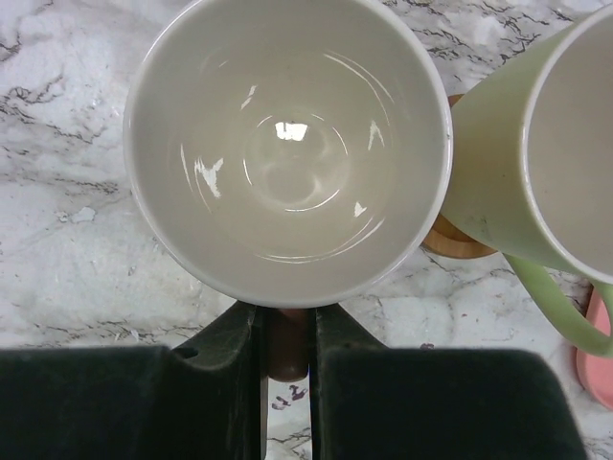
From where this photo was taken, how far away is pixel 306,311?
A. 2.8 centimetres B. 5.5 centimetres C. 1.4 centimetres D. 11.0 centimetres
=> D.
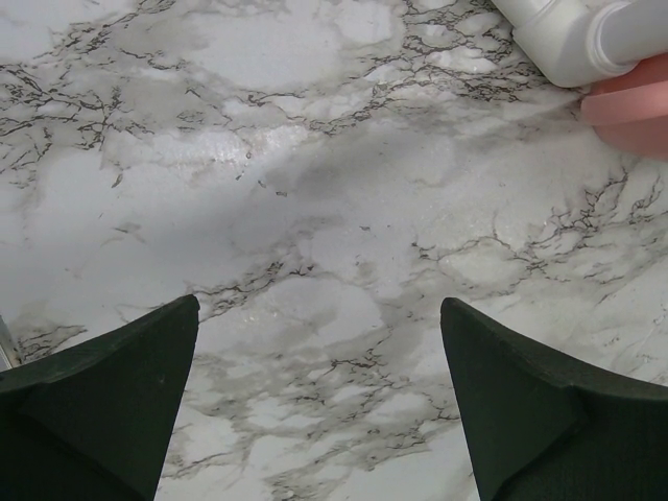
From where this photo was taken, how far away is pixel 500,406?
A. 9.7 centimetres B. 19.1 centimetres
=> A.
